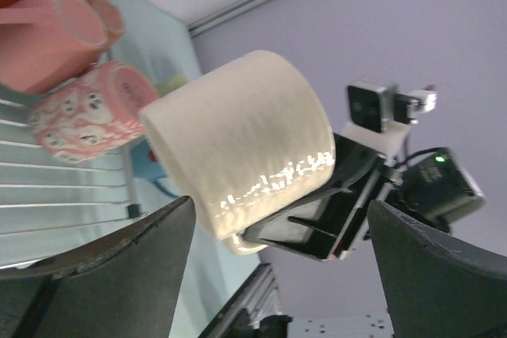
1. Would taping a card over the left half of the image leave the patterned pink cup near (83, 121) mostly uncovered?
No
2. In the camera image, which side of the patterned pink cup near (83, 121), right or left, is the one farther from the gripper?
Left
